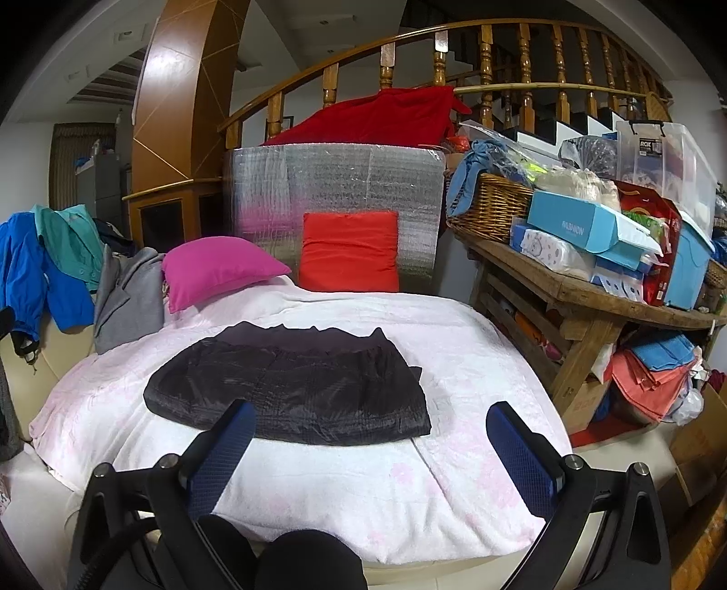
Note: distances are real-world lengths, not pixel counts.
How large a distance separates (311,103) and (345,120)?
369.2cm

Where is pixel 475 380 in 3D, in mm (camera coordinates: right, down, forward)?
(247, 141, 604)

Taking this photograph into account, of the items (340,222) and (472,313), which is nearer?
(472,313)

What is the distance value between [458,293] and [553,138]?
1082 mm

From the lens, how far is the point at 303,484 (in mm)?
362

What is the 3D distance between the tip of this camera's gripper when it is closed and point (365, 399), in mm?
337

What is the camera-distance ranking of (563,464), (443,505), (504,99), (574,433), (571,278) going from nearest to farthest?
1. (563,464)
2. (443,505)
3. (571,278)
4. (574,433)
5. (504,99)

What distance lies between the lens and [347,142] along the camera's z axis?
1.058m

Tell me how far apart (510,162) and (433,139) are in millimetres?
491

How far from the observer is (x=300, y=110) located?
3.533 metres

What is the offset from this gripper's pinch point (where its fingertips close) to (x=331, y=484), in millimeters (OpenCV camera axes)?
(-57, 213, 238)

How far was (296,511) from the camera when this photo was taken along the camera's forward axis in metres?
0.323

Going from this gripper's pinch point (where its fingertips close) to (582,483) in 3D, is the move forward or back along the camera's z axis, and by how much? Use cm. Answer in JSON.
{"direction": "back", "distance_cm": 7.7}

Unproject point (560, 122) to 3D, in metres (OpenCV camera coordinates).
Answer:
(1.068, -1.098, 0.974)

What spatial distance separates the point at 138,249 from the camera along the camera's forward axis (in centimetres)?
86.5

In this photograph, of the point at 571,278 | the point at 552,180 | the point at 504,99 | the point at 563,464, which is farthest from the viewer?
the point at 504,99

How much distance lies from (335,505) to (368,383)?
22.4 cm

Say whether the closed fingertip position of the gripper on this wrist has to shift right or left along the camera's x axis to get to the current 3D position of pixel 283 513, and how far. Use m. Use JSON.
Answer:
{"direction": "left", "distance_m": 0.124}

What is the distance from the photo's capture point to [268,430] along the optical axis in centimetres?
40.4

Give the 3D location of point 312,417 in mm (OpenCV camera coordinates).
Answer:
(-88, 155, 416)

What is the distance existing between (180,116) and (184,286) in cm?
82.9

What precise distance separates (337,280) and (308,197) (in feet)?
1.459

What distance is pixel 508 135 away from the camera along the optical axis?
3.601 ft

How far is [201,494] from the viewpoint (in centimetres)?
6.0

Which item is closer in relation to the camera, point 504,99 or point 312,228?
point 312,228

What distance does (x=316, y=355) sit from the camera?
0.558 m

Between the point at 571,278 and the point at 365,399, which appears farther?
the point at 571,278
